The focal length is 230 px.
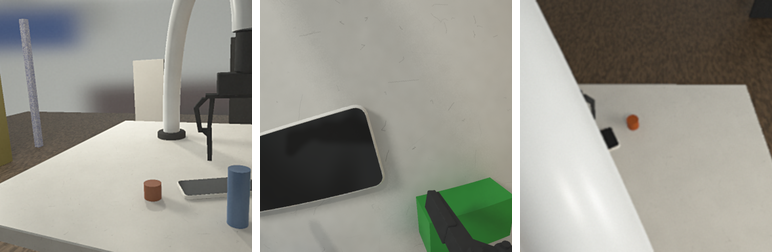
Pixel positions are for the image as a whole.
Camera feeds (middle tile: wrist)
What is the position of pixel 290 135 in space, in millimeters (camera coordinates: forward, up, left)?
(166, -7, 73)

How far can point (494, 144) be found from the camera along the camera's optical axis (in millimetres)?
198

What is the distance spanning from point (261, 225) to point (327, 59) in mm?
168

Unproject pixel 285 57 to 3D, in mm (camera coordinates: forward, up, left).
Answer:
(162, 54, 78)

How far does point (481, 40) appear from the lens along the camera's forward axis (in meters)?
0.179

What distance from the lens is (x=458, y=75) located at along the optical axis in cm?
18.2

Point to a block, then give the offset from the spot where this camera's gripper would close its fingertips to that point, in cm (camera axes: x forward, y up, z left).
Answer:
(474,211), offset (2.9, -2.1, -9.7)

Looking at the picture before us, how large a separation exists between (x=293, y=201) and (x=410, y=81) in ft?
0.456

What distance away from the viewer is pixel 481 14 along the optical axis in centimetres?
17.5

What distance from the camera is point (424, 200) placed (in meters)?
0.187

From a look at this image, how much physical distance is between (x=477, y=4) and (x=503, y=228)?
19.4 cm

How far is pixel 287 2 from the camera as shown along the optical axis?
0.154 metres

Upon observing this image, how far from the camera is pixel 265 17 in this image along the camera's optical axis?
0.505 ft

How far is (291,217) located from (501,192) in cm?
18.7

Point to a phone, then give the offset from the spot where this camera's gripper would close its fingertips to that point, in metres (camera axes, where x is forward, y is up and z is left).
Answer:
[305,160], offset (0.042, 0.016, 0.035)

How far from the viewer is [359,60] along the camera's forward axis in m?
0.170
